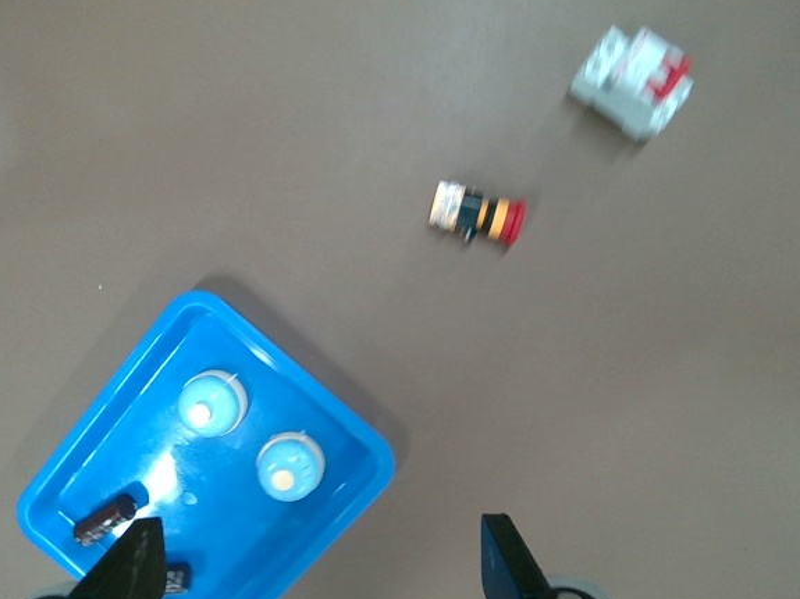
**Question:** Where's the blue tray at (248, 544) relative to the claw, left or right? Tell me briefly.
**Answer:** Left, judging by the image.

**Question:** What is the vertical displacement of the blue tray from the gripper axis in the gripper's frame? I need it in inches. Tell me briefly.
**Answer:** Shift 8.1 in down to line up.

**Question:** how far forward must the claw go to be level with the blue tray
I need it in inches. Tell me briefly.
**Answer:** 14.6 in ahead.

